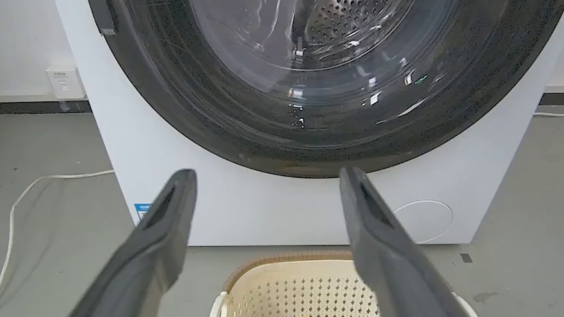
### Which one is less deep in the scene, point (x=41, y=249) or point (x=403, y=172)? Reply in plain English.
Point (x=403, y=172), by the look of it.

### How far does the camera sit from point (x=224, y=275) in centimeters? Reply in plain English.
Its depth is about 65.0 cm.

### Estimate the distance from the camera to point (x=175, y=45). Give it in centimeters. Reply in plain English.
About 41.9 cm.

### Tell me how far into the scene point (x=7, y=172) sits, measured from the camera. Give it in centimeters. Reply in plain English.
It's roughly 91.6 cm from the lens.

### Please give distance of point (x=7, y=172) from point (x=224, y=275). Give it in centimeters. Reply in plain English.
Roughly 69.4 cm.

### Has point (x=296, y=52) got more than 100 cm of space between it and the camera? True or false?
False.

